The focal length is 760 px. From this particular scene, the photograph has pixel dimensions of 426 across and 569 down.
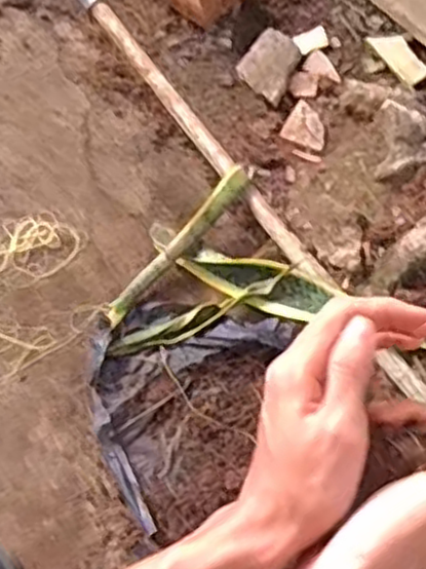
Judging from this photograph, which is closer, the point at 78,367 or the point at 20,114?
the point at 78,367

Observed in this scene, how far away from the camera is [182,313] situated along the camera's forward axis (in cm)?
80.6

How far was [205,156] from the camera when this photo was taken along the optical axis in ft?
2.967

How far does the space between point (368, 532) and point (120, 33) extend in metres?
0.798

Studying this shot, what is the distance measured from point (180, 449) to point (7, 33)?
59.1 centimetres

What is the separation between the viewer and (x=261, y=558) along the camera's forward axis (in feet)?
1.153

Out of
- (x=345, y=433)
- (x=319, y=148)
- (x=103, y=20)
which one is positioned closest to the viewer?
(x=345, y=433)

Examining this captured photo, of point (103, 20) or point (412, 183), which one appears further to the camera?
point (103, 20)

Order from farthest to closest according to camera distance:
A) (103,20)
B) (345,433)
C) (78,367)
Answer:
1. (103,20)
2. (78,367)
3. (345,433)

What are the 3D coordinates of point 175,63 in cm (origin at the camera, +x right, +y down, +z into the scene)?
(-4.8, -27.3, 95.5)

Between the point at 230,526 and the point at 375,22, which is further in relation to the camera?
the point at 375,22

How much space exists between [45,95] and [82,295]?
0.921 feet

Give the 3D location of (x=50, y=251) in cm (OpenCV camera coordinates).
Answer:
(-18.2, -3.7, 84.3)

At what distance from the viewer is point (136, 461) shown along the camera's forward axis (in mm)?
738

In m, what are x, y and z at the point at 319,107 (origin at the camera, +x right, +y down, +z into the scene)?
(0.126, -0.209, 0.916)

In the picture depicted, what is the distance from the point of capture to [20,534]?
70.8 cm

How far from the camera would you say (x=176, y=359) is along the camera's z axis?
78.4cm

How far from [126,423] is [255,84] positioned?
44.2cm

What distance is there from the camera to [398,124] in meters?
0.859

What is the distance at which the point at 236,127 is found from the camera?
3.023 ft

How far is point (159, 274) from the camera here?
824 millimetres

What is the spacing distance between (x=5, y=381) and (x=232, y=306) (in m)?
0.252

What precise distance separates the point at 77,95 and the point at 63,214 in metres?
0.171
